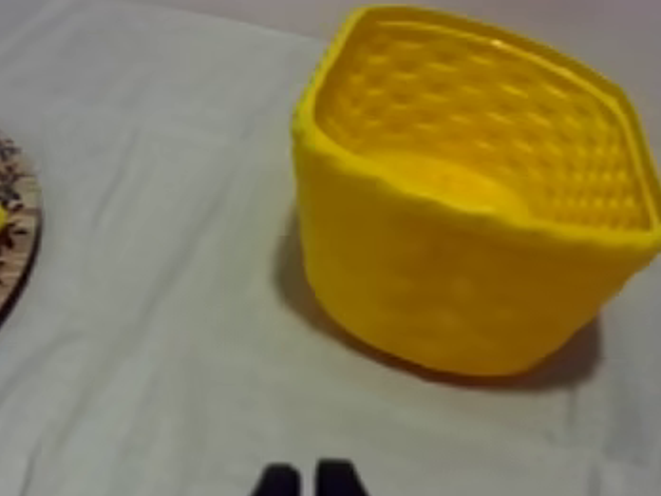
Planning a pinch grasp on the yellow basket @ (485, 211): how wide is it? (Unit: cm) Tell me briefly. The yellow basket @ (485, 211) is roughly 15.9 centimeters across.
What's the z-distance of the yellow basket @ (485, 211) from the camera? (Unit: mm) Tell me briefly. The camera is separated from the yellow basket @ (485, 211) by 281 millimeters.
